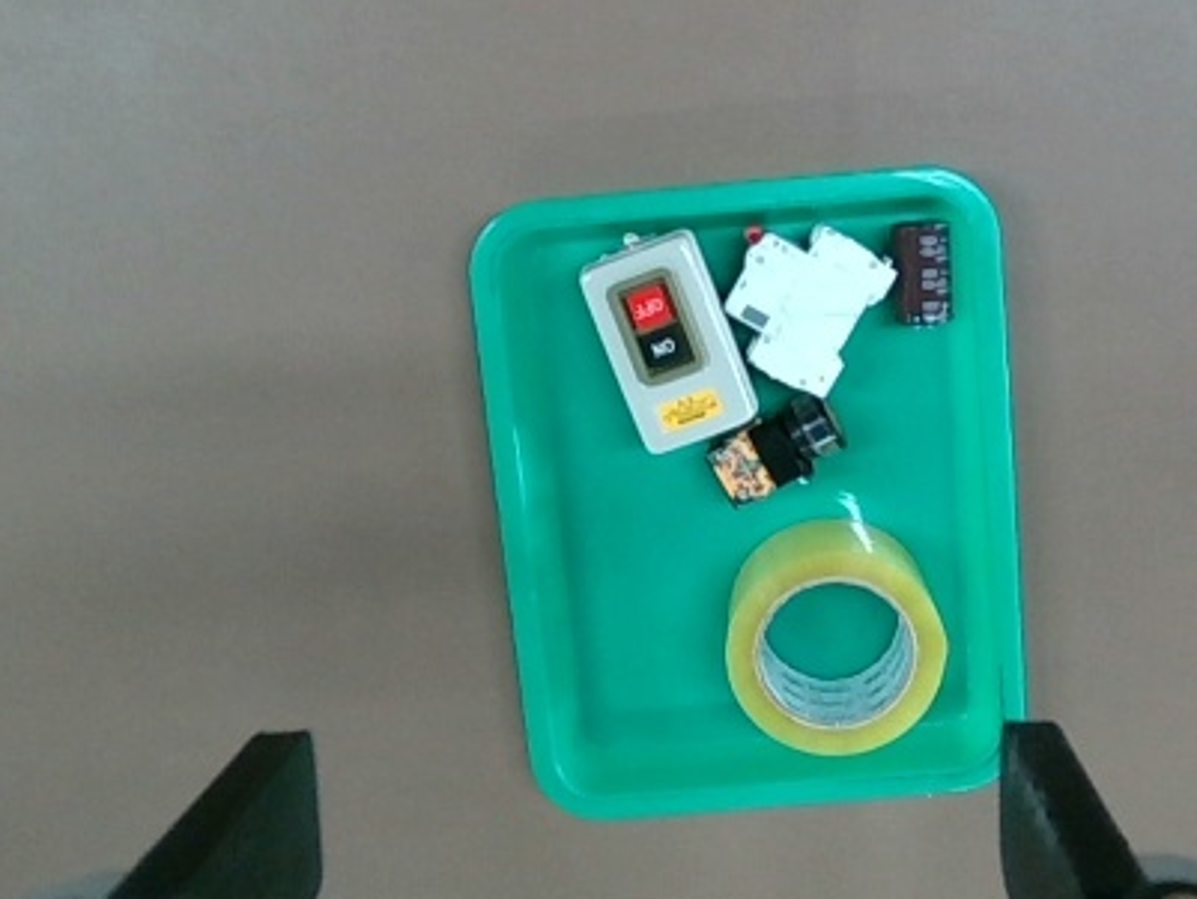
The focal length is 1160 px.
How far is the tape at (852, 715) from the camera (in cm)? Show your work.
Physical span ≈ 11.8 cm
Opposite edges: (837, 521), (837, 754)
Span in pixels = 754 − 521 = 233 px
Depth = focal length × physical span / span in pixels = 1160 × 11.8 / 233 = 58.7 cm
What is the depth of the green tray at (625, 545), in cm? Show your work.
Physical span ≈ 33.1 cm
Opposite edges: (729, 182), (777, 801)
Span in pixels = √((777 − 729)² + (801 − 182)²) = 621 px
Depth = focal length × physical span / span in pixels = 1160 × 33.1 / 621 = 61.8 cm
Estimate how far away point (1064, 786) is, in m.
0.129
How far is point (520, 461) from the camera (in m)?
0.596
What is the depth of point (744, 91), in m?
0.587
